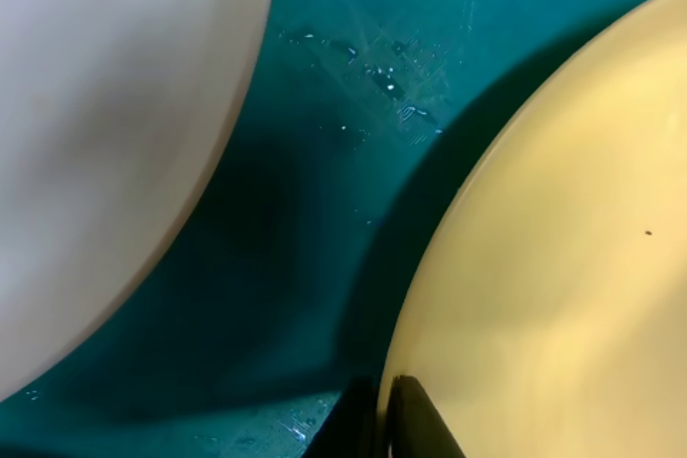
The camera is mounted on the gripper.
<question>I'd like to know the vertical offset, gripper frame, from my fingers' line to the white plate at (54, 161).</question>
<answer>up: 4.8 cm</answer>
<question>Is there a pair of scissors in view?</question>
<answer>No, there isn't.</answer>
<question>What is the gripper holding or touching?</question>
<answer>Its dark fingers are at the rim of the yellowish round-edged object on the right.</answer>
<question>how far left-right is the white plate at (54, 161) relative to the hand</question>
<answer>left: 5.7 cm</answer>
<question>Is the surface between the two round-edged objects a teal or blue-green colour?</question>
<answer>Yes, it is.</answer>
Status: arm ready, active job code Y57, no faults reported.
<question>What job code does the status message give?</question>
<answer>The active job code is Y57.</answer>
